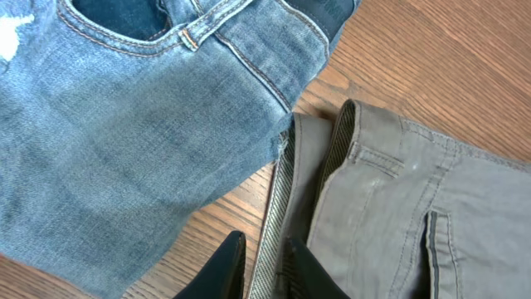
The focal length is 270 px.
how far to the grey fabric at x=421, y=223 from the fingertips
[millimeters] Answer in a sentence.
The grey fabric at x=421, y=223 is 171 mm away.
